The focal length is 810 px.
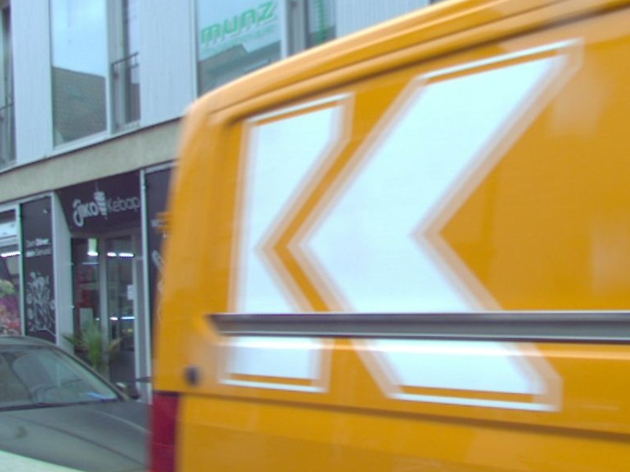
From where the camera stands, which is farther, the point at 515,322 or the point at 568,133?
the point at 515,322

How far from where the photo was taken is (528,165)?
186cm

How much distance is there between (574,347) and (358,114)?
2.58ft

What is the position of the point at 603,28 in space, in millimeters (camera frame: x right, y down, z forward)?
(600, -416, 1737)

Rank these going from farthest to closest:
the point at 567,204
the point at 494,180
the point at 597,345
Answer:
the point at 494,180 > the point at 567,204 > the point at 597,345

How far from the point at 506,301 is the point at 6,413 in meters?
5.10

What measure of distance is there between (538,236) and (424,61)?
55 cm

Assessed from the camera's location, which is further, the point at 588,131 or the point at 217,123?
the point at 217,123

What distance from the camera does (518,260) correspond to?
184 cm

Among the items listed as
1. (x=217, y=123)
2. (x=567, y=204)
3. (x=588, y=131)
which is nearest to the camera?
(x=588, y=131)

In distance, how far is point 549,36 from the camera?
5.92 feet

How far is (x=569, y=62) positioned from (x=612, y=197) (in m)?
0.38

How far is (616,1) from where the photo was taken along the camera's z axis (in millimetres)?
1725

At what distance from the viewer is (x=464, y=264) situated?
5.80 feet

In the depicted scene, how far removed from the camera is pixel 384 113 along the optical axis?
1.99 metres

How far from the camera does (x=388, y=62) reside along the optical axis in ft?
6.79

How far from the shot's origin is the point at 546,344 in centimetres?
174

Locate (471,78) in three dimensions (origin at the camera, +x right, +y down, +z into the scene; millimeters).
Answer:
(350, -336, 1841)

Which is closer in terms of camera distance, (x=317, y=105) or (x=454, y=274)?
(x=454, y=274)

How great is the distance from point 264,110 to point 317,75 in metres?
0.22

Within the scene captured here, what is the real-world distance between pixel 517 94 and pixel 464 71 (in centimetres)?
14

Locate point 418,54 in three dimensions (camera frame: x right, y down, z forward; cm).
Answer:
(25, -42, 200)

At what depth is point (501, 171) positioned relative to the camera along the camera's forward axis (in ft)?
5.77
